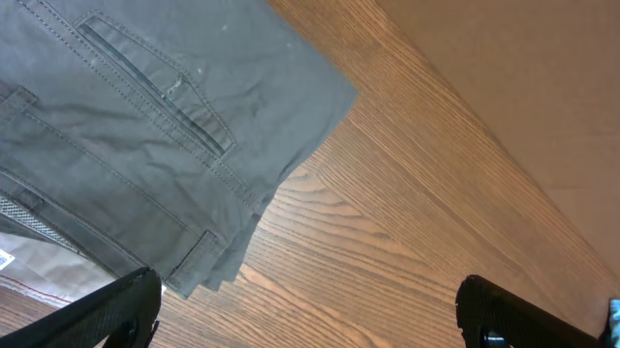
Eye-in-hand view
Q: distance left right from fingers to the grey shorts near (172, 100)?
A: Left: 4.2 in.
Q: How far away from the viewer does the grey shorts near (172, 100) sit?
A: 9.5 in.
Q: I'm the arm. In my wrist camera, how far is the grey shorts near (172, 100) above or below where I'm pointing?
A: Up: 0.7 in.
